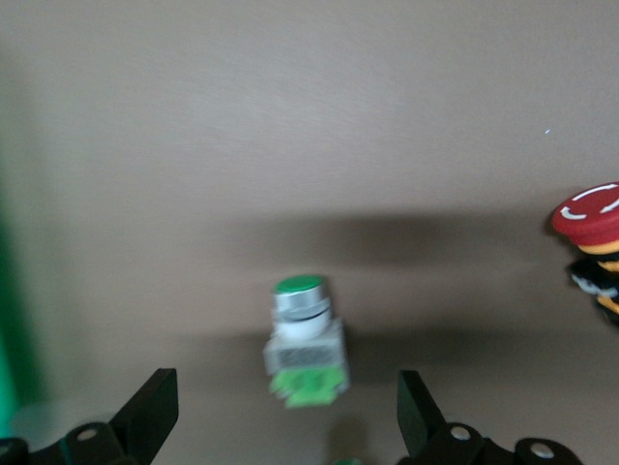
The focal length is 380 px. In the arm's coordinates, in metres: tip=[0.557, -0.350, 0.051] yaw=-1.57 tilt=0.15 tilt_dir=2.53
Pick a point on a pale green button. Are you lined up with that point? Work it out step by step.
Pale green button: at (305, 339)
Spot straight below the gripper: (297, 344)
Error right in the picture ≈ 0.004 m
Error up in the picture ≈ 0.003 m
Picture right, in the arm's axes = (cos(yaw), sin(yaw)) = (cos(-1.57), sin(-1.57)) = (0.001, -1.000)
Picture up, in the arm's axes = (-sin(yaw), cos(yaw)) = (1.000, 0.001)
Move = error right * picture right + error up * picture up = 0.004 * (0.001, -1.000) + 0.003 * (1.000, 0.001) = (0.003, -0.004) m
New position = tip + move = (0.557, -0.350) + (0.003, -0.004) = (0.560, -0.354) m
Length of the move = sqrt(0.003^2 + (-0.004)^2) = 0.005 m
Lined up (within 0.02 m)? 0.005 < 0.02, so yes
